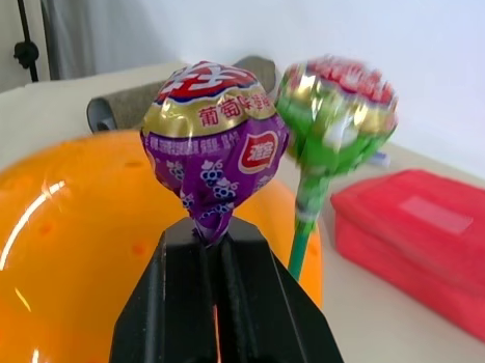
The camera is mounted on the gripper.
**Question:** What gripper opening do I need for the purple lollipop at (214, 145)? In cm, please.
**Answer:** 2.7

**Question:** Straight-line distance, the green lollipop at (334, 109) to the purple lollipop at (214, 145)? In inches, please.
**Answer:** 1.2

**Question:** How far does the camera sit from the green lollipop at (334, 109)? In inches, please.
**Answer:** 3.3

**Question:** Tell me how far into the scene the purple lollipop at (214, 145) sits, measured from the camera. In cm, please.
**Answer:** 7.3

